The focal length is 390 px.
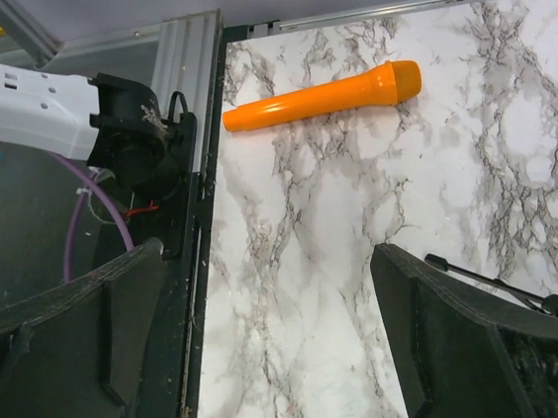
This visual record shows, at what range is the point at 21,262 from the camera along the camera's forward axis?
48.6cm

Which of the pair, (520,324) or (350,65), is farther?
(350,65)

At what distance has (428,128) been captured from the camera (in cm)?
43.6

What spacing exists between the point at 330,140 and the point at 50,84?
0.288 metres

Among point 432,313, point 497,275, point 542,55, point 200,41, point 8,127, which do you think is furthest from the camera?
point 200,41

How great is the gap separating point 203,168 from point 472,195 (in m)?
0.309

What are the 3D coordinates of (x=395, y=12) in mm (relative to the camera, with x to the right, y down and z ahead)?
(162, -275, 533)

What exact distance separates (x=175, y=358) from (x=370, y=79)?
0.365 m

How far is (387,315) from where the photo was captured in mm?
132

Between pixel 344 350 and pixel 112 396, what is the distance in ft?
0.961

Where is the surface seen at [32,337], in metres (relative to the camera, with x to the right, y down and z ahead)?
(-0.046, 0.024, 0.073)

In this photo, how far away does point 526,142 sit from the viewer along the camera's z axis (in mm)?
404

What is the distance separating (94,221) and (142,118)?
18.5 cm

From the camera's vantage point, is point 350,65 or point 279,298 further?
point 350,65

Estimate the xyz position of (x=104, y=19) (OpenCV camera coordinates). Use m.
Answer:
(-0.277, -0.301, 0.607)

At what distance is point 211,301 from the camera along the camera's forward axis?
413 millimetres

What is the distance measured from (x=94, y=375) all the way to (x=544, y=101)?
0.493 metres

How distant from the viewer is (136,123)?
0.360 metres

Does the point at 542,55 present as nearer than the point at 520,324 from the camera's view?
No

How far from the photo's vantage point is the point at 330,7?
0.577m

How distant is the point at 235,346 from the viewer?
390 mm

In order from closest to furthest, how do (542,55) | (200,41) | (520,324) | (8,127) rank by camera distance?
(520,324) → (8,127) → (542,55) → (200,41)

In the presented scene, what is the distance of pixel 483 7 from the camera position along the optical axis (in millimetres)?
485
